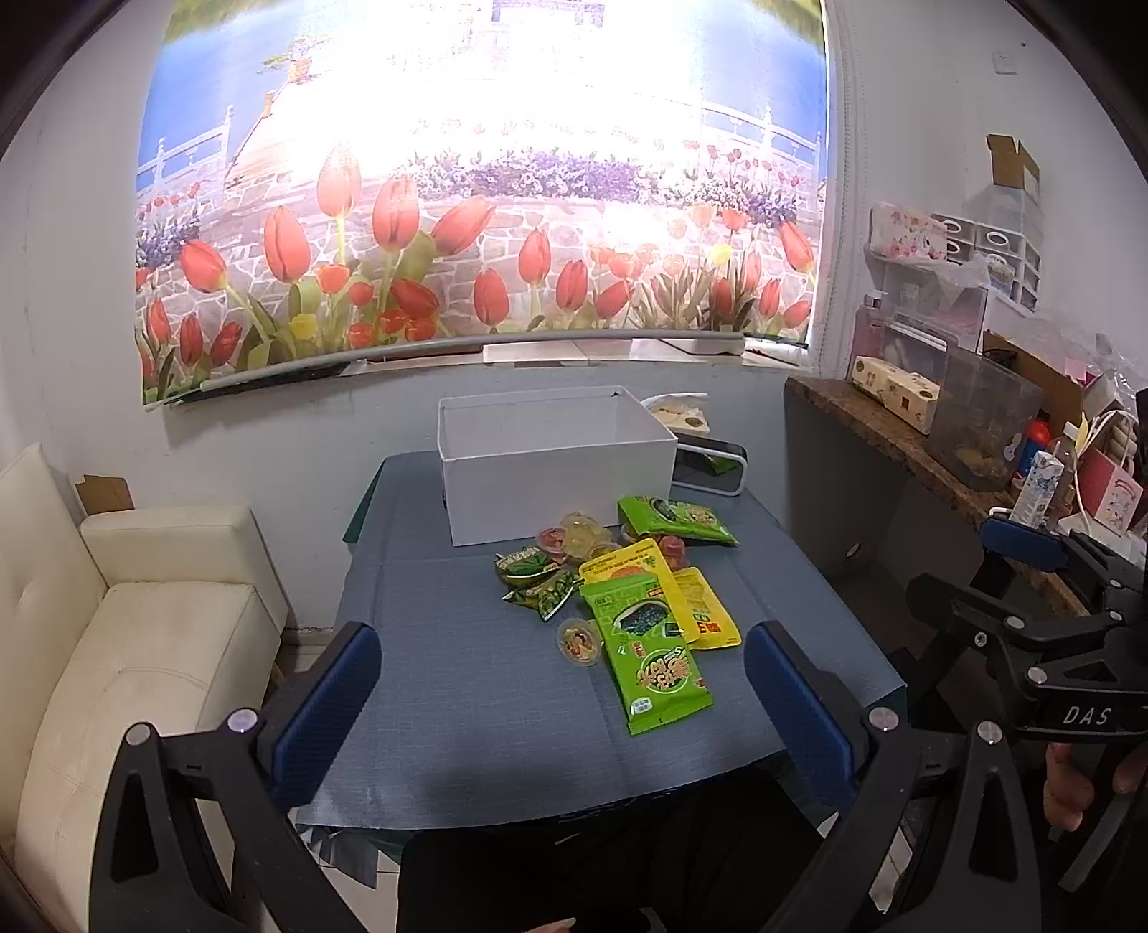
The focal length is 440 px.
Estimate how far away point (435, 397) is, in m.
0.787
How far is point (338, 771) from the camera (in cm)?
27.4
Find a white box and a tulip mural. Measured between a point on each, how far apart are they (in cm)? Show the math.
White box: pixel (524, 458), depth ≈ 49.1 cm
Tulip mural: pixel (380, 231), depth ≈ 58.1 cm
Gap in the image plane ≈ 46.8 cm
Depth gap = 58.1 - 49.1 = 9.0 cm
Straight-line distance = √(gap in the image plane² + depth gap²) = √(46.8² + 9.0²) = 47.7 cm
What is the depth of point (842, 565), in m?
1.329
